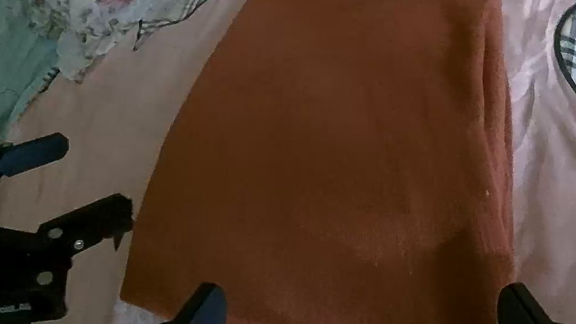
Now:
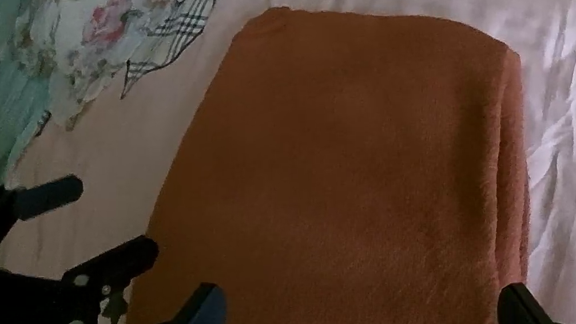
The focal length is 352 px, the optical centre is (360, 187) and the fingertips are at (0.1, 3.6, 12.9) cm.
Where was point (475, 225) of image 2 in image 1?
[468, 108]
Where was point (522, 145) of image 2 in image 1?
[504, 68]
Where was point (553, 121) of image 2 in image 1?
[530, 55]
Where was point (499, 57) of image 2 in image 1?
out of view
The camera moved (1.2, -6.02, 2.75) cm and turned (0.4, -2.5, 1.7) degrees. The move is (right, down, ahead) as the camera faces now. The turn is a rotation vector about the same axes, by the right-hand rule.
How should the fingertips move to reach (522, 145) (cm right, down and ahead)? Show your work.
In image 1: (504, 68)
Lens distortion: too large to triangulate
Depth ≈ 15.4 cm
Right of the camera ≈ 7.7 cm
Down from the camera ≈ -2.0 cm
From the fingertips = (right, down, depth) - fingertips = (7.7, -2.0, 15.4) - (0.1, 3.6, 12.9) = (7.6, -5.6, 2.5) cm
If I closed now, would that point be between the fingertips? no
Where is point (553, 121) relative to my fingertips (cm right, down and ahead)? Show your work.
In image 1: (530, 55)
Lens distortion: too large to triangulate
Depth ≈ 20.0 cm
Right of the camera ≈ 12.4 cm
Down from the camera ≈ -4.3 cm
From the fingertips = (right, down, depth) - fingertips = (12.4, -4.3, 20.0) - (0.1, 3.6, 12.9) = (12.3, -7.9, 7.1) cm
If I closed now, would that point be between the fingertips? no
